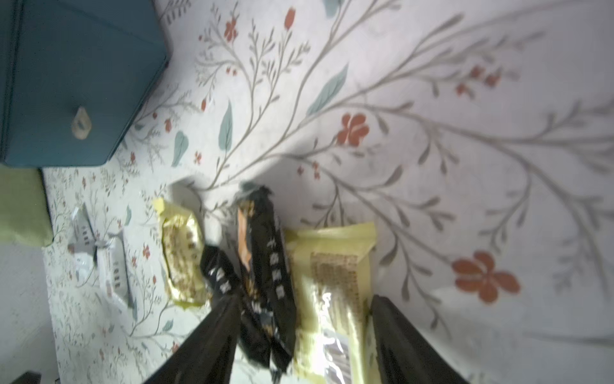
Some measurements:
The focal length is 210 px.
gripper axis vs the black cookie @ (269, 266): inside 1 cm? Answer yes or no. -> No
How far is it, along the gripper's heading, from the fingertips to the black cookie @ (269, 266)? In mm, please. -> 10 mm
